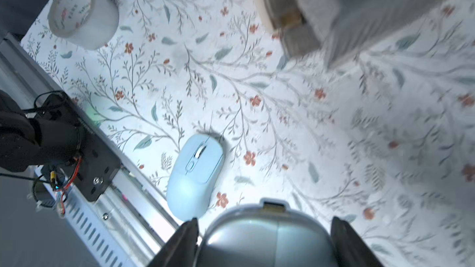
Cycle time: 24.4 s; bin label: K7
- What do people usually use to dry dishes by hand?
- A dish towel
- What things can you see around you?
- Computer mouse, floral-patterned surface, white round object, pale boxy object, metal rail, black mechanism with wires
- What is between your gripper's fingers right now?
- A rounded, smooth, dark greyish object is between the dark fingers at the bottom edge, though I can't tell what it is.
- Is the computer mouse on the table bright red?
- No, the computer mouse is pale blue.
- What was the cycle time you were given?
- 24.4 s
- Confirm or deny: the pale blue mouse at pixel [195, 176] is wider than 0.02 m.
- yes
